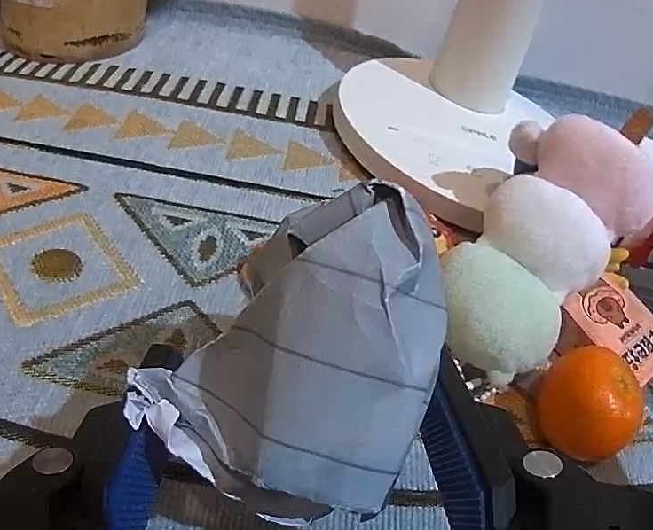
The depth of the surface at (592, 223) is 7.2 in.
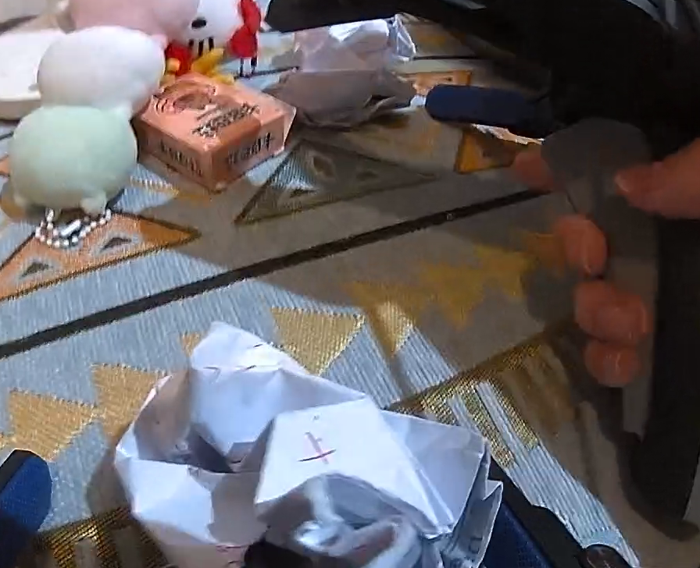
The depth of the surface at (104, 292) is 5.2 in.
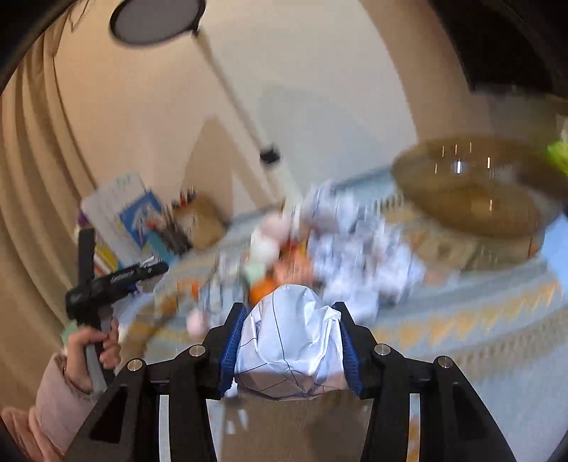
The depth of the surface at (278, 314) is 3.7 in.
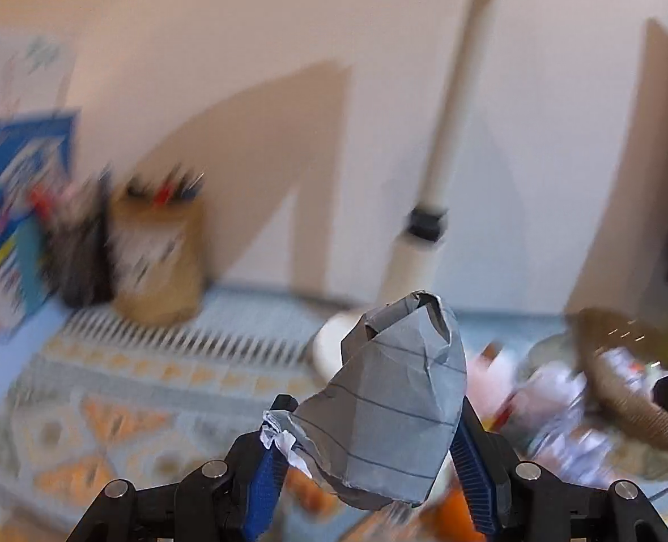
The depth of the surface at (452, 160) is 11.1 in.
